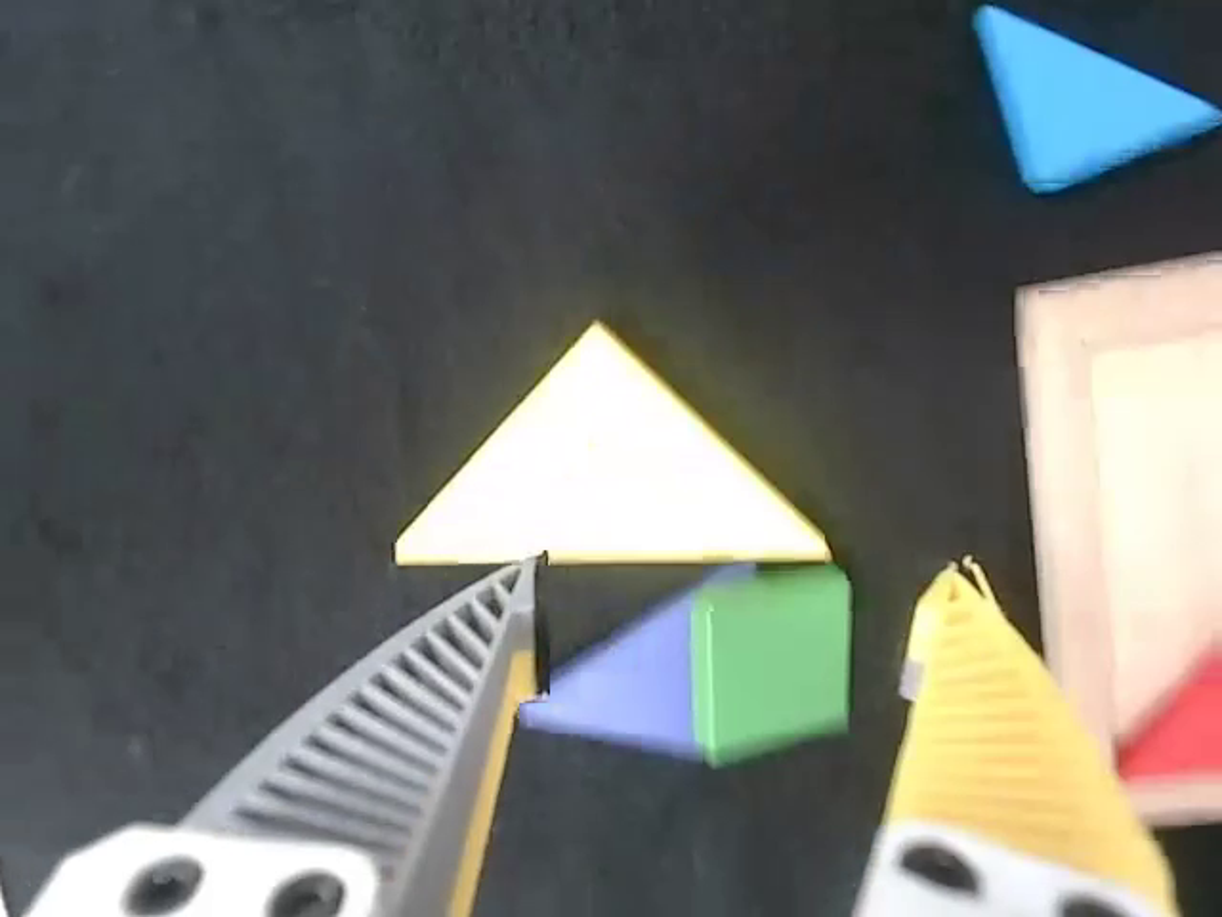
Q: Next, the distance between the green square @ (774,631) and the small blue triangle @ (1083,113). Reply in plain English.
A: Roughly 11.2 centimeters.
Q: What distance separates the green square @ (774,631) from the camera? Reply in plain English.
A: The depth is 17.9 centimeters.
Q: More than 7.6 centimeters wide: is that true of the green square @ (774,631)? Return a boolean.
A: false
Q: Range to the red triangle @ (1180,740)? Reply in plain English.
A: 18.4 centimeters.
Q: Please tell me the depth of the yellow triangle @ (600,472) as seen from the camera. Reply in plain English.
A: It's roughly 18.2 centimeters from the lens.
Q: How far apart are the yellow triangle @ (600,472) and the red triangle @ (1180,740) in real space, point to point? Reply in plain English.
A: It's about 13.5 centimeters.
